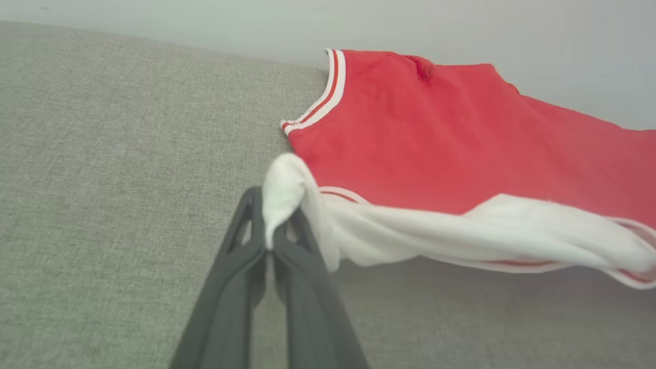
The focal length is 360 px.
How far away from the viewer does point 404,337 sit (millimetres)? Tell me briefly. The distance from the camera to point 404,337 is 170 mm.
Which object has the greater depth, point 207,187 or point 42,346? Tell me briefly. Of the pair point 207,187 and point 42,346, the one farther out is point 207,187.
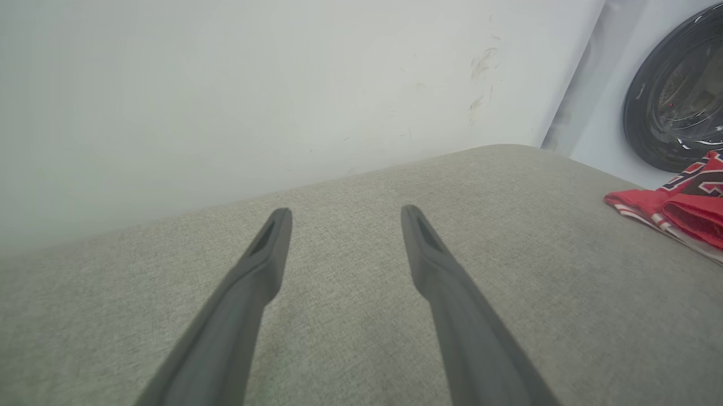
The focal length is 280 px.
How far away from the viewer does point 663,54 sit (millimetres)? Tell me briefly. The distance from the camera to point 663,54 is 704 mm.
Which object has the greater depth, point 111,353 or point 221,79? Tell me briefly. Of the pair point 111,353 and point 221,79, the one farther out is point 221,79.
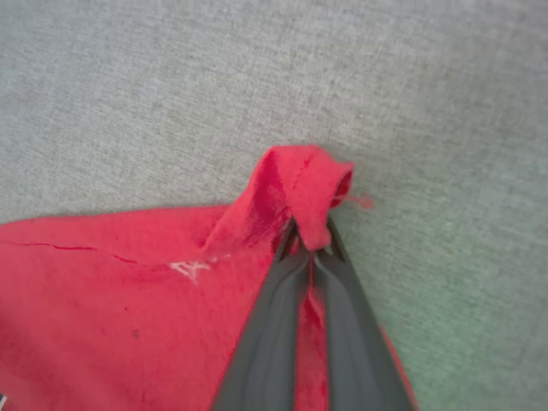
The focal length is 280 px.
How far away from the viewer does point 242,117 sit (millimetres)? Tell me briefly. The distance from the camera to point 242,117 is 104 mm.
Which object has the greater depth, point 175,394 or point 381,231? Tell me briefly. Of the pair point 175,394 and point 381,231, the one farther out is point 175,394.
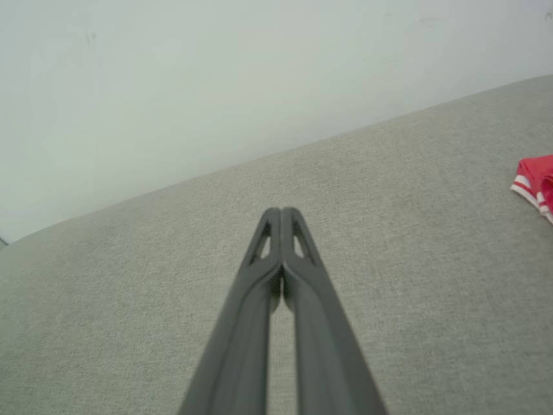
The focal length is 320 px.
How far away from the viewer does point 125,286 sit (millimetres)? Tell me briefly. The distance from the camera to point 125,286 is 338 mm.
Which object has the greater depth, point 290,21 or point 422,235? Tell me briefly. Of the pair point 290,21 and point 422,235, the one farther out is point 290,21.
